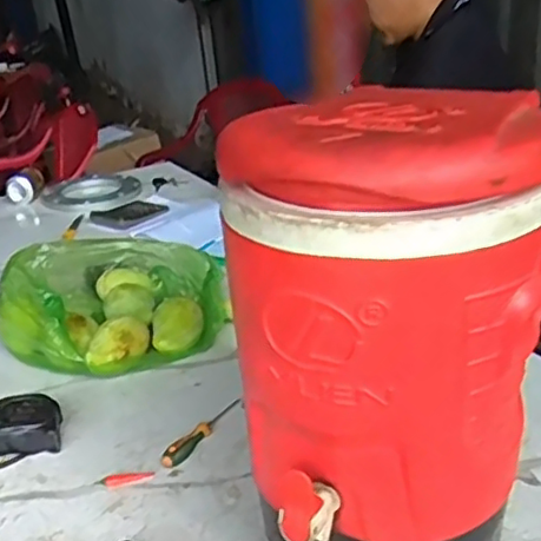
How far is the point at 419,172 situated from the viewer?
0.422 metres

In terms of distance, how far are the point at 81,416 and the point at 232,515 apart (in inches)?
10.40

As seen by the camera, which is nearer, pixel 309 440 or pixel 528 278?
pixel 528 278

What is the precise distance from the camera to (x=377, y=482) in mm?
522

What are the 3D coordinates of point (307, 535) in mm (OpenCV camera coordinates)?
(27, 196, 516)

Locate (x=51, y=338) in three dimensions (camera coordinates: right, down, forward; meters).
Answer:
(-0.281, 0.090, 0.923)

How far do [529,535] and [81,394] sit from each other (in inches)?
21.71

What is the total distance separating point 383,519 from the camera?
53.2 cm

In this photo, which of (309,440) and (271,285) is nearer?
(271,285)

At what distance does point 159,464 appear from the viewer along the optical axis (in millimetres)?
776

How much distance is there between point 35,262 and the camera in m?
1.054

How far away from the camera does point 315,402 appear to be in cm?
50.3

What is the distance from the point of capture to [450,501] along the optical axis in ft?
1.739

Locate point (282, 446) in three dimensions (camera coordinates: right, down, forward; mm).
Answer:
(9, 138, 555)

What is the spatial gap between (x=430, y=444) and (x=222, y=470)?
0.336m

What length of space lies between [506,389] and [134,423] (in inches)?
19.17

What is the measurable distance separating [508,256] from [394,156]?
100 millimetres

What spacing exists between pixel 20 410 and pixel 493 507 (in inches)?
21.52

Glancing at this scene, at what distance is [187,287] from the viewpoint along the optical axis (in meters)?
1.102

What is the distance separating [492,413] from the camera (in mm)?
519
